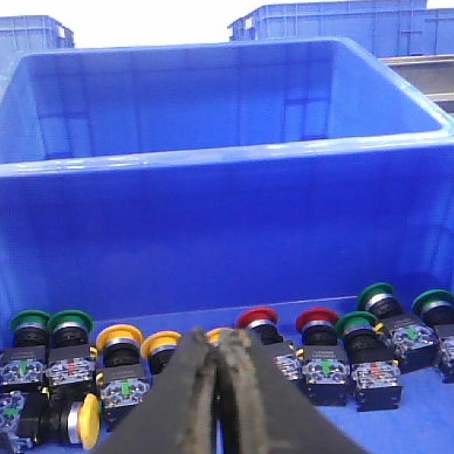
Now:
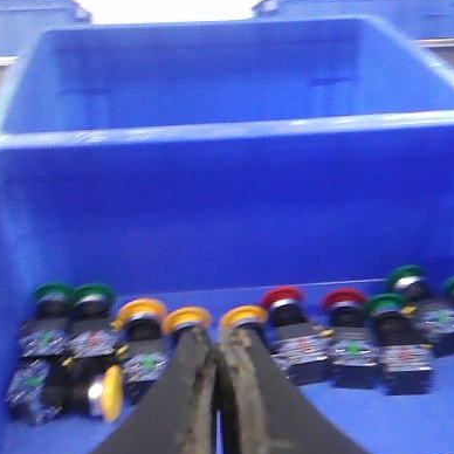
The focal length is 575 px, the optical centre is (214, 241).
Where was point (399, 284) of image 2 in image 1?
[370, 302]
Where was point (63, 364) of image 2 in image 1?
[42, 392]
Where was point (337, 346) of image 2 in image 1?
[309, 365]
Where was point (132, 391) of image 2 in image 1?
[111, 417]
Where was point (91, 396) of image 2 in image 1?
[69, 423]
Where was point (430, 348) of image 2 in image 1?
[399, 363]
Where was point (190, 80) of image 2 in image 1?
[167, 102]
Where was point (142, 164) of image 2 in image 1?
[117, 191]
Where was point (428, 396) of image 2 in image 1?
[398, 411]
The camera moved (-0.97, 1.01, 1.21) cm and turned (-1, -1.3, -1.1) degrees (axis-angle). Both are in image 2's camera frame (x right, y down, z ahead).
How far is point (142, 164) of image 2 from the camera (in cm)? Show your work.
Match in image 1: (117, 191)
Lens distortion: small
Corrected for the turn = (117, 191) rotated by (1, 1.3, 1.1) degrees = (131, 179)
Shift in y = 179 - 164 = 15 px
Pixels from centre = 179 - 241 = -62 px
Depth = (focal length * move down - pixels from centre * move ahead) / shift = (575 * 1.01 - (-62) * 1.21) / 15 = (580.75 - (-75.02)) / 15 = 655.77 / 15 = 43.7 cm
